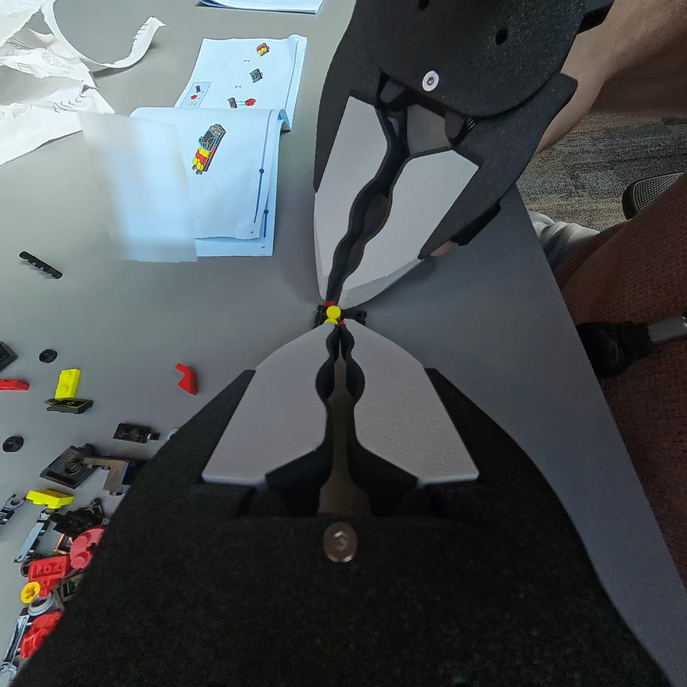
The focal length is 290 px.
Compute the depth of the surface at (663,170) in camera coordinates.
Options: 780 mm | 1150 mm | 1696 mm
Answer:
1150 mm
Of the two, the surface at (72,305) and the surface at (356,508), which is closest to the camera?
Options: the surface at (356,508) | the surface at (72,305)
Answer:
the surface at (356,508)
What's the camera's distance to the surface at (354,452)?
Options: 33 mm | 72 mm
Answer:
72 mm
Between the surface at (596,413) and the surface at (485,276), which is nearer the lens?
Options: the surface at (596,413) | the surface at (485,276)
Answer:
the surface at (596,413)
